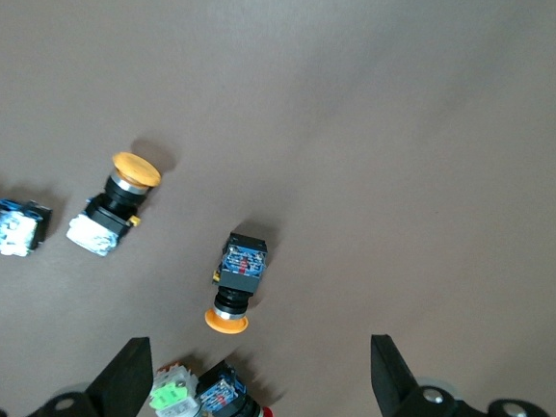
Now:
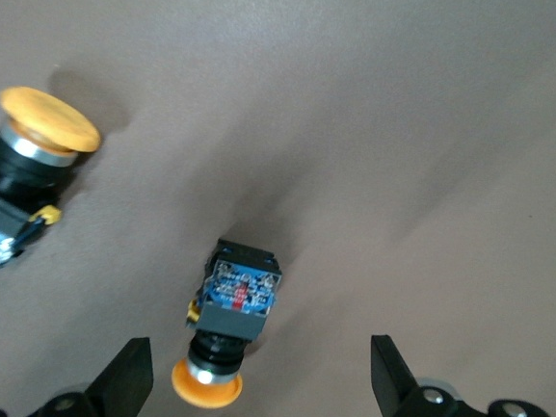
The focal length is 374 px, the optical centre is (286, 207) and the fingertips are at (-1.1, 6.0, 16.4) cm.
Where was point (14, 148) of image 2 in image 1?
[119, 185]
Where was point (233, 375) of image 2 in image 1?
[242, 314]
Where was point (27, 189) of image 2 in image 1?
[124, 207]
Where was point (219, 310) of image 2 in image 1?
[231, 274]
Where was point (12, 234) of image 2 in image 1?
[116, 232]
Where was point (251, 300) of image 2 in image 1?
[249, 268]
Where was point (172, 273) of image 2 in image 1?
[203, 254]
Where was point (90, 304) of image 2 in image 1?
[154, 274]
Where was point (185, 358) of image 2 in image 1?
[212, 305]
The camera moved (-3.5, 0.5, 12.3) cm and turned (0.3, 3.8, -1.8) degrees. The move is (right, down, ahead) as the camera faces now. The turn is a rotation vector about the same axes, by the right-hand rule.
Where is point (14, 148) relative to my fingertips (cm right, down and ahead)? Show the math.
Same point in image 1: (119, 185)
Lens distortion: small
Without the rotation = (119, 185) rotated by (-0.3, -3.8, 1.8) degrees = (89, 180)
Parallax in x = 89 - 14 = 75 px
Pixels from centre = 89 - 286 = -197 px
Depth = (focal length * move right - pixels from centre * move ahead) / parallax = (374 * (-3.5) - (-197) * 12.3) / 75 = (-1309 - (-2423.1)) / 75 = 1114.1 / 75 = 14.9 cm
Right of the camera ≈ -11.0 cm
Down from the camera ≈ -2.4 cm
From the fingertips = (right, down, depth) - fingertips = (-11.0, -2.4, 14.9) - (-1.1, 6.0, 16.4) = (-9.9, -8.4, -1.5) cm
Between the fingers? no
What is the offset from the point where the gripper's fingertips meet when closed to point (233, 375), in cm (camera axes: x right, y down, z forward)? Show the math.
Same point in image 1: (242, 314)
Lens distortion: small
Without the rotation = (242, 314) rotated by (-0.3, -3.8, 1.8) degrees = (213, 315)
Parallax in y = 315 - 375 = -60 px
Pixels from centre = 315 - 207 = 108 px
Depth = (focal length * move down - pixels from centre * move ahead) / parallax = (374 * 0.5 - 108 * 12.3) / (-60) = (187 - 1328.4) / (-60) = -1141.4 / (-60) = 19.0 cm
Right of the camera = (x - centre x) * depth / focal length = (233 - 286) * 19.0 / 374 = -2.7 cm
Down from the camera = (y - centre y) * depth / focal length = (375 - 207) * 19.0 / 374 = 8.5 cm
From the fingertips = (right, down, depth) - fingertips = (-2.7, 8.5, 19.0) - (-1.1, 6.0, 16.4) = (-1.6, 2.5, 2.6) cm
Between the fingers? no
